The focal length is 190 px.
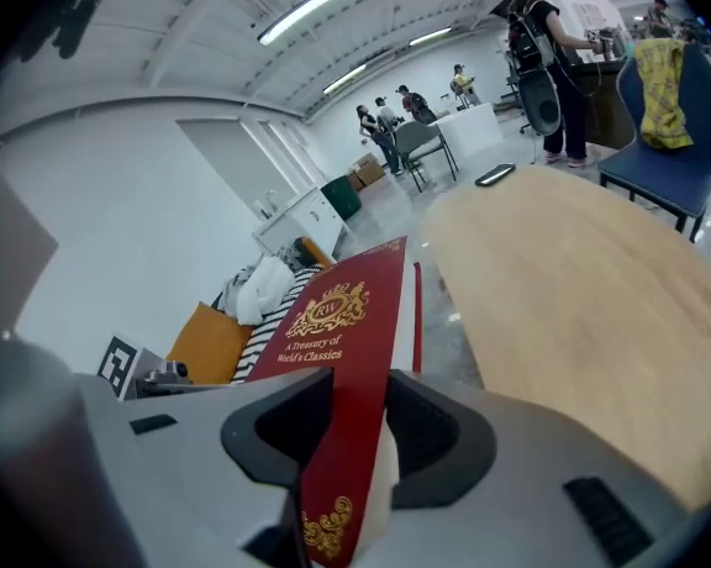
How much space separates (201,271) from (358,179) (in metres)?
4.216

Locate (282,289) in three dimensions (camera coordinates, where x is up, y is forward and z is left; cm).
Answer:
(-3.3, 102.6, 41.8)

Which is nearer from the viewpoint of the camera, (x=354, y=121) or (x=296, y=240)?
(x=296, y=240)

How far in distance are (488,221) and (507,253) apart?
142 millimetres

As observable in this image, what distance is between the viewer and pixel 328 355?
12.3 cm

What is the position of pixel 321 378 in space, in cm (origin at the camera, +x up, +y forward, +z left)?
(-5.1, 9.4, 1.8)

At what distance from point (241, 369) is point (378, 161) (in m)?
5.084

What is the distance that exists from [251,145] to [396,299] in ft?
12.028

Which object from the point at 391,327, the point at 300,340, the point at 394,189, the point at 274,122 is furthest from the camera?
the point at 274,122

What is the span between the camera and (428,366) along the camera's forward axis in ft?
2.238

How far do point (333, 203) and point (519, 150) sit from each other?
259.2 centimetres

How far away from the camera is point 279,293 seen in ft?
3.318

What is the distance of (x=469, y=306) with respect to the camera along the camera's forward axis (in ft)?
0.972

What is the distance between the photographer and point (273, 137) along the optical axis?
301.8 cm

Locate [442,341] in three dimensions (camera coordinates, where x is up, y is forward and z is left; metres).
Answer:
(-0.243, 0.716, -0.362)

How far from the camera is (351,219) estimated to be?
296.1 cm

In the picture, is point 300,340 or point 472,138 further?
point 472,138

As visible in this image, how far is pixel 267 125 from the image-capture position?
2949mm

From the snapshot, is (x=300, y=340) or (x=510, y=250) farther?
(x=510, y=250)

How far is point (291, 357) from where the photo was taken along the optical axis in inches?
5.50

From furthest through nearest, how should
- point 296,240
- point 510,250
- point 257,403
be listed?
point 296,240 → point 510,250 → point 257,403

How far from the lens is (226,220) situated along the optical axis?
144.1 centimetres

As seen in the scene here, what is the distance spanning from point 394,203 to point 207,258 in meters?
2.151
